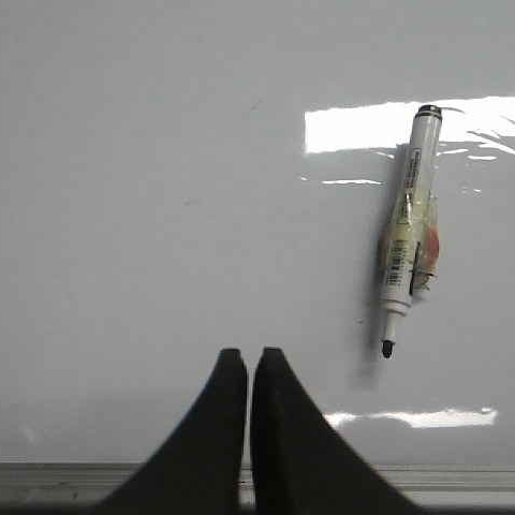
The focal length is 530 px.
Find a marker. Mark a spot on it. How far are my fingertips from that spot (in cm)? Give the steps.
Where the fingertips would meet: at (248, 386), depth ≈ 11.6 cm
Marker: at (411, 236), depth ≈ 26.3 cm
Forward = object depth - fingertip depth = 26.3 - 11.6 = 14.7 cm
Right of the fingertips ≈ 8.0 cm
Down from the fingertips ≈ -3.3 cm
Distance = sqrt(forward^2 + right^2 + down^2) = sqrt(14.7^2 + 8.0^2 + (-3.3)^2) = 17.1 cm
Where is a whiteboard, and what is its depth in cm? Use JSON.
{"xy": [150, 185], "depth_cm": 29.8}
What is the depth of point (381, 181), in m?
0.30
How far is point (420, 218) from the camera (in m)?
0.27
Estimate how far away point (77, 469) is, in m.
0.25
